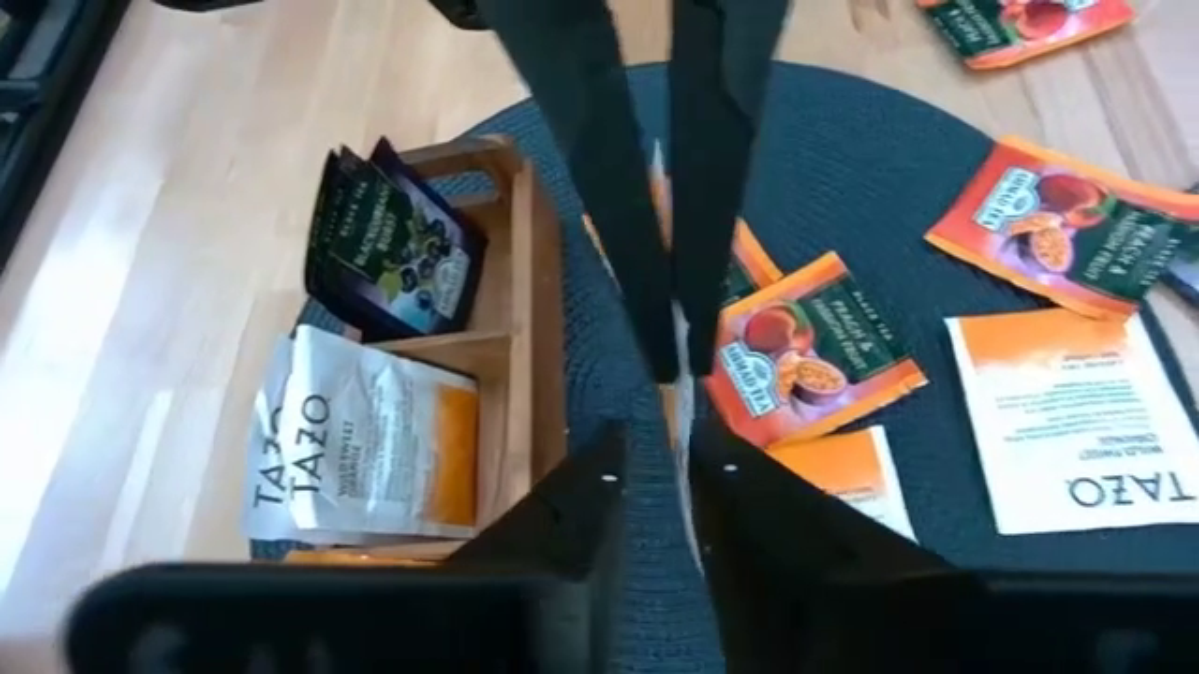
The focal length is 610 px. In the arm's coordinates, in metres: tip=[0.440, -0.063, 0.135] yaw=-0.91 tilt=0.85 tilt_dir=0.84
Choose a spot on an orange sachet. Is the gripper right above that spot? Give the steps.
Orange sachet: pixel (1068, 227)
Going straight down, the gripper lands at: (705, 557)
Offset right in the image ≈ 0.153 m
Offset up in the image ≈ 0.118 m
Image right, in the arm's axes = (cos(yaw), sin(yaw)) = (cos(-0.91), sin(-0.91)) = (0.614, -0.790)
Image up, in the arm's axes = (-sin(yaw), cos(yaw)) = (0.790, 0.614)
Move = offset right × image right + offset up × image up = 0.153 × (0.614, -0.790) + 0.118 × (0.790, 0.614) = (0.187, -0.048) m
New position = tip + move = (0.440, -0.063) + (0.187, -0.048) = (0.627, -0.111) m
Distance to move = √(0.187² + (-0.048)²) = 0.193 m
Lined up (within 0.02 m)? 0.193 ≥ 0.02, so no
